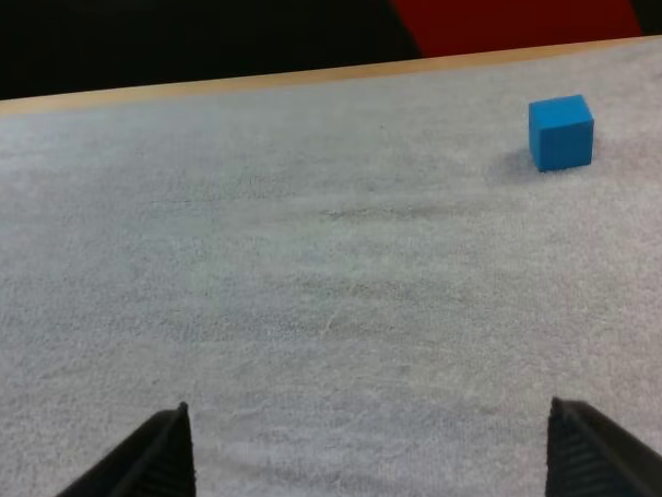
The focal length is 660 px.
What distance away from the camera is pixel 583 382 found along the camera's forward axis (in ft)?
1.211

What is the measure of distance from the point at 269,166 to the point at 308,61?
0.464m

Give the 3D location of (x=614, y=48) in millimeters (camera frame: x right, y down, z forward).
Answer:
(266, -187, 632)

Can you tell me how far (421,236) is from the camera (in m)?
0.488

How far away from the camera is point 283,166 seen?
0.600m

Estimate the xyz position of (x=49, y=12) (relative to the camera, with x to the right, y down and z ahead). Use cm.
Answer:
(-44.6, -37.4, 107.3)

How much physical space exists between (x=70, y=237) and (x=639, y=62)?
20.80 inches

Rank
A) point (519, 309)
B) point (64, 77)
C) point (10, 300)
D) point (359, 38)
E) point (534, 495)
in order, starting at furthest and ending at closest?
point (64, 77)
point (359, 38)
point (10, 300)
point (519, 309)
point (534, 495)

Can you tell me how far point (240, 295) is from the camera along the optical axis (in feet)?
1.579

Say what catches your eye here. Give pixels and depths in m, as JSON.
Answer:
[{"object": "table", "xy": [247, 91], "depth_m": 0.729}, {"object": "blue cube", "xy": [562, 131], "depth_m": 0.495}]

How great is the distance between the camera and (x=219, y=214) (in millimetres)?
564

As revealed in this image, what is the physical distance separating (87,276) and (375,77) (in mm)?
349

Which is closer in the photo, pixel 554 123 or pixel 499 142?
pixel 554 123

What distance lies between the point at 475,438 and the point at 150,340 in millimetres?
235

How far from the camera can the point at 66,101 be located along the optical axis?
0.814m

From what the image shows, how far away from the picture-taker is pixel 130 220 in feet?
1.927

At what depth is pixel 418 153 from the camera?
570mm

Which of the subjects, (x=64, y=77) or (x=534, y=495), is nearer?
(x=534, y=495)
